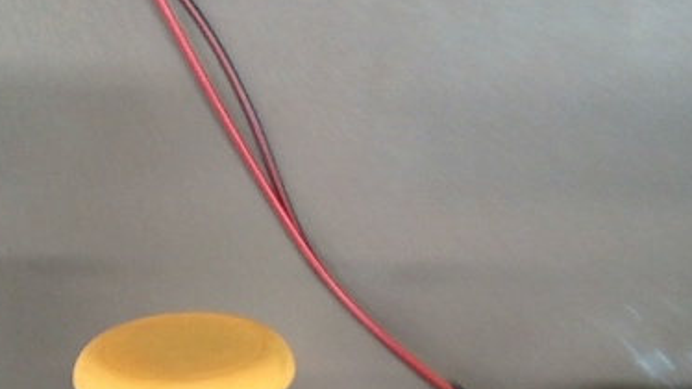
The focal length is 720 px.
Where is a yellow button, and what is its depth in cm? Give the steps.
Pixel: (171, 371)
Opposite edges: (74, 372), (293, 372)
Span in pixels = 293 - 74 = 219 px
Physical span: about 4.0 cm
Distance from the camera = focal length * physical span / span in pixels = 720 * 4.0 / 219 = 13.2 cm
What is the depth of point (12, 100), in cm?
20.5
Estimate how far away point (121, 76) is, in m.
0.204
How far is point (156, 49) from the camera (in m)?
0.202
